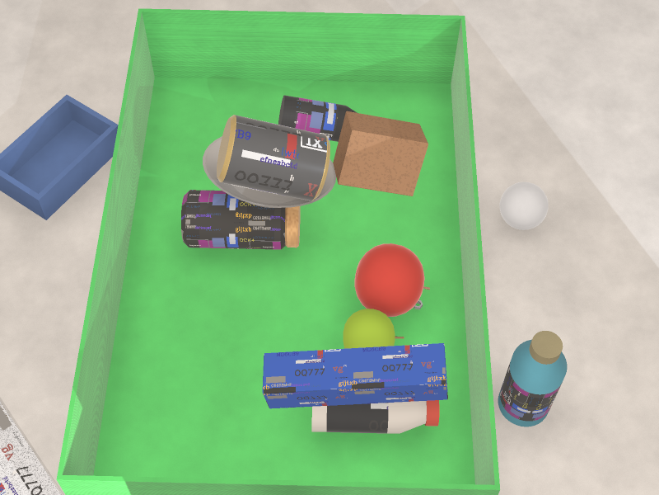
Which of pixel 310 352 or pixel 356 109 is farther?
pixel 356 109

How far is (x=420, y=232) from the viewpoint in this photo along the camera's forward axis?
3.961 ft

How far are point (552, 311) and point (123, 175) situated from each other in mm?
512

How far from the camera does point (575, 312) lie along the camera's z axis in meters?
1.15

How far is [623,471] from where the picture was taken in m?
1.05

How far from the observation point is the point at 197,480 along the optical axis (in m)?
0.92

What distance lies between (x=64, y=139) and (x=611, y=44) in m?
0.74

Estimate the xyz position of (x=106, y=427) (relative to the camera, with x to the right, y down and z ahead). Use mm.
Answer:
(-234, 189, 1067)

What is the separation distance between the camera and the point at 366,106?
1.31 metres

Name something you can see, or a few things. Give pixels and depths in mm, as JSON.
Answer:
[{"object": "can", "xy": [273, 158], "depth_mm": 1066}, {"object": "bottle", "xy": [313, 115], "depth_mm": 1191}]

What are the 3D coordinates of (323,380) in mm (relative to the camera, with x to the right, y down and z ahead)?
(-6, 132, 1003)

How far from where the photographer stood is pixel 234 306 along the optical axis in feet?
3.77

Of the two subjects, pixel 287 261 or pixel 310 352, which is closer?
pixel 310 352

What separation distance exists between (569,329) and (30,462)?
114.2 cm

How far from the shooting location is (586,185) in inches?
49.29

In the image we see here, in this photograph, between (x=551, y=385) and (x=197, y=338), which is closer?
(x=551, y=385)

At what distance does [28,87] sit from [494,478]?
2.629 feet

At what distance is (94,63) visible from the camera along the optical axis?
53.37 inches
